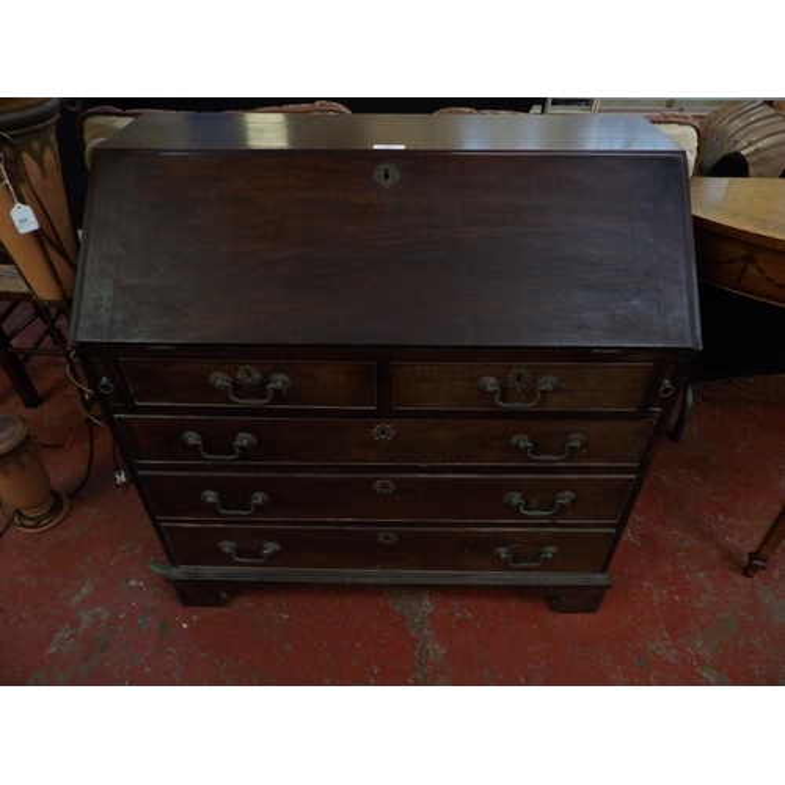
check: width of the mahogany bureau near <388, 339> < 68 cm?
nope
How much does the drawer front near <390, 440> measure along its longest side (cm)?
86.1 cm
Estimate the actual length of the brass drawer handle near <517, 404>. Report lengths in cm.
11.8 cm
